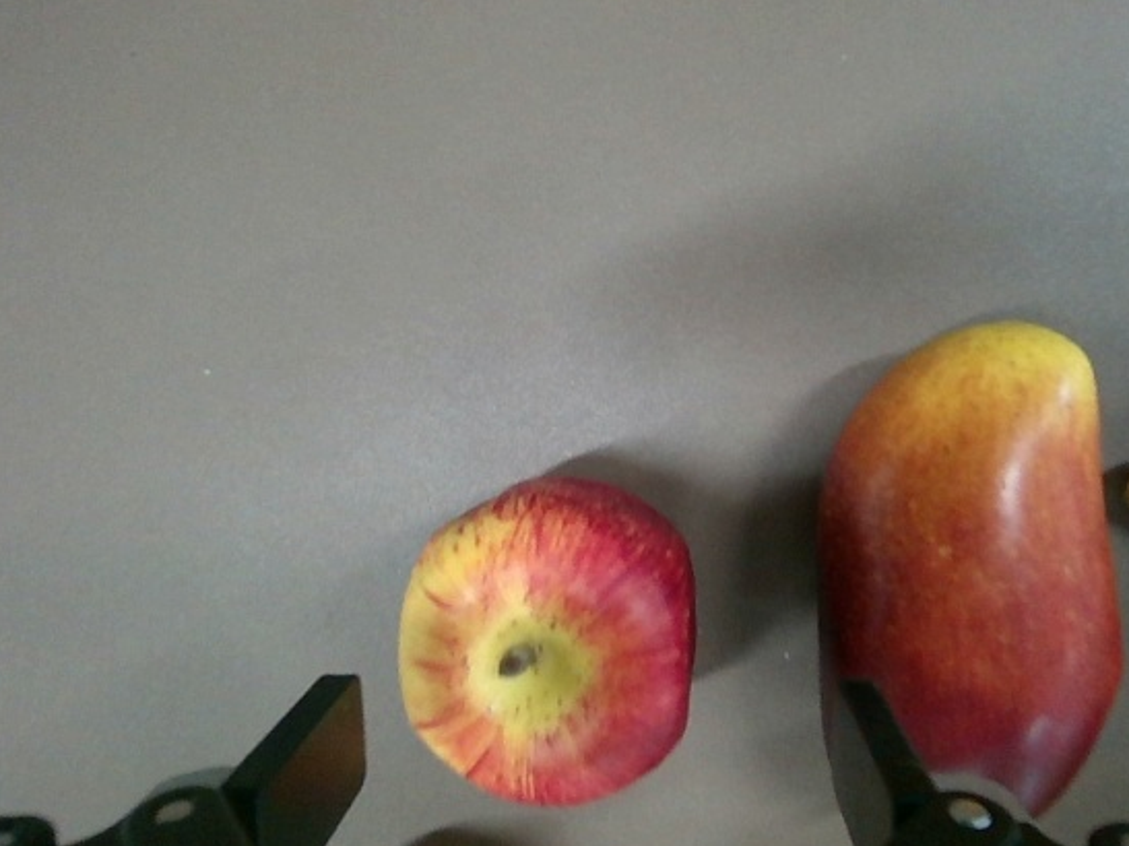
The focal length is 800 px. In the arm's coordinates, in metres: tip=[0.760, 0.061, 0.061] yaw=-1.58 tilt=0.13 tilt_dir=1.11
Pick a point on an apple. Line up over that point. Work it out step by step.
Apple: pixel (547, 626)
Spot straight below the gripper: (598, 720)
Error right in the picture: about -0.011 m
Error up in the picture: about 0.019 m
Picture right, in the arm's axes = (cos(yaw), sin(yaw)) = (cos(-1.58), sin(-1.58)) = (-0.009, -1.000)
Picture up, in the arm's axes = (-sin(yaw), cos(yaw)) = (1.000, -0.009)
Move = error right * picture right + error up * picture up = -0.011 * (-0.009, -1.000) + 0.019 * (1.000, -0.009) = (0.019, 0.011) m
Target = tip + move = (0.760, 0.061) + (0.019, 0.011) = (0.779, 0.072) m
Length of the move = sqrt(0.019^2 + 0.011^2) = 0.022 m
Lined up to begin with (within 0.02 m)? 0.022 >= 0.02, so no
